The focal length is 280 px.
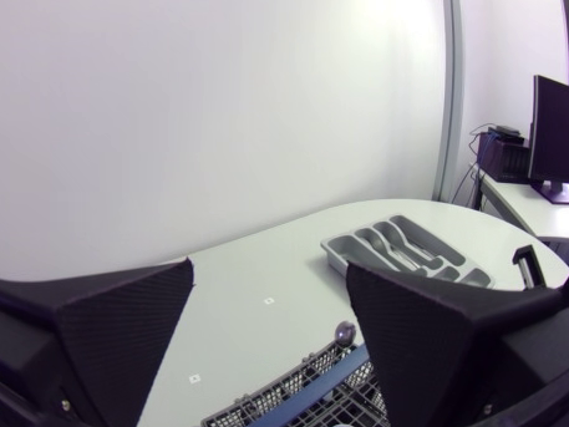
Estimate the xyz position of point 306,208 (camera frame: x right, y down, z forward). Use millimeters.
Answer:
(73, -16, 918)

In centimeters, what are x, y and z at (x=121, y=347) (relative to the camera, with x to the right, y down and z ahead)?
(-4.1, 3.5, 5.8)

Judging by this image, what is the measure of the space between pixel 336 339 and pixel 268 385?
107 mm

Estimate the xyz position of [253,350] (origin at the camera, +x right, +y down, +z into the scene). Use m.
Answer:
(-0.055, 0.248, 0.467)

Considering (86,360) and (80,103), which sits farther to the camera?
(80,103)

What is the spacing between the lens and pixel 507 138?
1.021 metres

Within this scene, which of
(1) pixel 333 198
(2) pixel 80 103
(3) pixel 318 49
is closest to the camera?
(2) pixel 80 103

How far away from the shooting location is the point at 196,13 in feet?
1.669

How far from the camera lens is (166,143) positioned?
607 mm

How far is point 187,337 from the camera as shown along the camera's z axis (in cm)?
48.6

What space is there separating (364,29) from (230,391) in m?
1.037

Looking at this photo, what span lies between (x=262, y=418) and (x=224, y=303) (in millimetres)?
414

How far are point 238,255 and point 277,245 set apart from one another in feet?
0.356

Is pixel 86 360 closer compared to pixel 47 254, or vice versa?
pixel 86 360

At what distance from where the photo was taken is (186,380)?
1.315 ft

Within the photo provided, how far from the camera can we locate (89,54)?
422 mm

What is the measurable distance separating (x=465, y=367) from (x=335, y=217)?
85.9 centimetres

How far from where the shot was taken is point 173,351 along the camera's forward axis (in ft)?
1.493

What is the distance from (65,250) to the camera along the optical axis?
54.9cm

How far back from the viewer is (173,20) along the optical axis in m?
0.492

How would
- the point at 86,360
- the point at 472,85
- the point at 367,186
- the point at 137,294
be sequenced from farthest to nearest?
the point at 472,85, the point at 367,186, the point at 137,294, the point at 86,360

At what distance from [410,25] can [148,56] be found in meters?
0.981

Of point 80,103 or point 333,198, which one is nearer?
point 80,103
